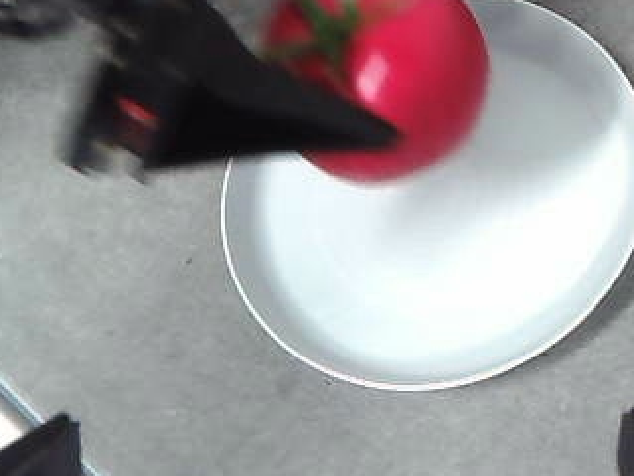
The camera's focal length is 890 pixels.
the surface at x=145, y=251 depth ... 0.435 metres
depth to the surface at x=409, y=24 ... 0.285 metres
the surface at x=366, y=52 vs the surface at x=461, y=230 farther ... the surface at x=461, y=230
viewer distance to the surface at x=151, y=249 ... 0.434 metres
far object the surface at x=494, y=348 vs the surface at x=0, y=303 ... the surface at x=0, y=303
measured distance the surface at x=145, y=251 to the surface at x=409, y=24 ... 0.202 metres
